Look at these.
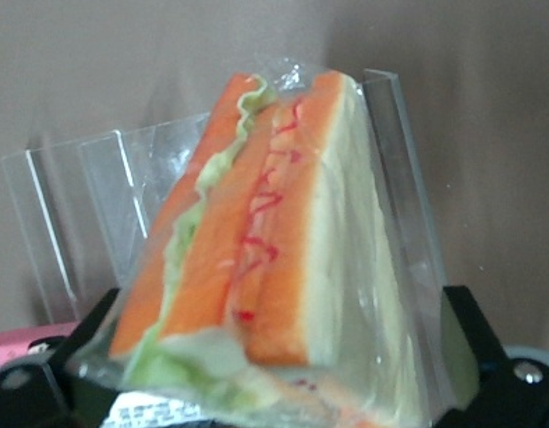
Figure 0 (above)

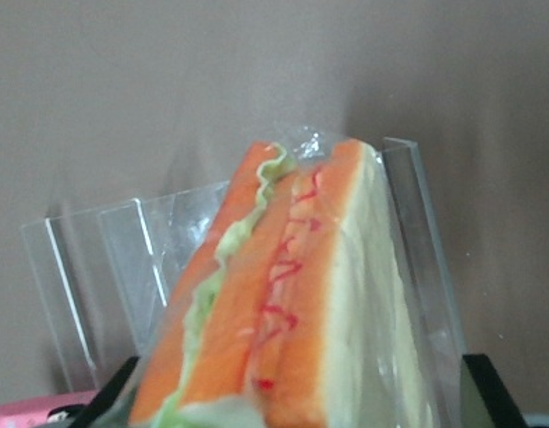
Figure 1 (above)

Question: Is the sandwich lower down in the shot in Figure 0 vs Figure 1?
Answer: No.

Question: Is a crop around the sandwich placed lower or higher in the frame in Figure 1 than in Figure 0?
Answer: Lower.

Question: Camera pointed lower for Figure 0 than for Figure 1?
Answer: Yes.

